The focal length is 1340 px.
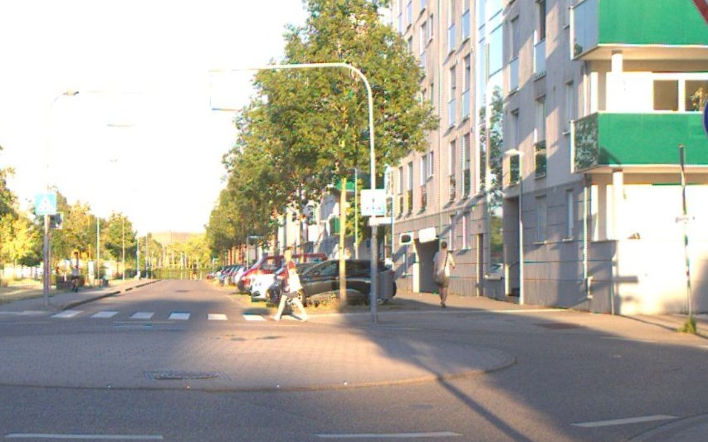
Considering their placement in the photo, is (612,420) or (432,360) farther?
(432,360)

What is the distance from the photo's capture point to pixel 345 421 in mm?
14066

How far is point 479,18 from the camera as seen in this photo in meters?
49.9

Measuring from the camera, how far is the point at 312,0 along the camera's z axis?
39629 millimetres

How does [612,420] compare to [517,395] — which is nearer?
[612,420]

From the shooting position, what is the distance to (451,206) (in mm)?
54679

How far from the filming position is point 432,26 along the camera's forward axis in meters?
59.3

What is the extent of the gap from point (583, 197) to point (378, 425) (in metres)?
23.6

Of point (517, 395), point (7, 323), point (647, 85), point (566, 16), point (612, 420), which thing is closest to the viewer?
point (612, 420)

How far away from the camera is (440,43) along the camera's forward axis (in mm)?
56609

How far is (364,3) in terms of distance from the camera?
3886 cm

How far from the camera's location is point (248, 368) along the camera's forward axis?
63.1 feet

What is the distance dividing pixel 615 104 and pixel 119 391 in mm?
20691

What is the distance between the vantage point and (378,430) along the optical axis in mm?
13381

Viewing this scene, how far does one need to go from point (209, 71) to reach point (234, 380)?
16871 millimetres

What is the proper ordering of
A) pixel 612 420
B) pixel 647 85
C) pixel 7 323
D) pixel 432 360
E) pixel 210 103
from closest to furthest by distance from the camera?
pixel 612 420 < pixel 432 360 < pixel 7 323 < pixel 210 103 < pixel 647 85

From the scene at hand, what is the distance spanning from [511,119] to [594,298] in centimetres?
1054

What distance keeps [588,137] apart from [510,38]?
1092 centimetres

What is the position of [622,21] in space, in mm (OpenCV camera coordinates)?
(6489, -4620, 33697)

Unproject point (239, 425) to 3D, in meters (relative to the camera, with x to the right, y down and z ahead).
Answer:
(-1.16, 1.98, 13.51)

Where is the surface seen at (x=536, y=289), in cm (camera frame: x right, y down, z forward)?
(552, 202, 4144)

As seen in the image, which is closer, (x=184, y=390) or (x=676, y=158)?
(x=184, y=390)

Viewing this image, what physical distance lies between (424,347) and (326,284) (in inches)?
790
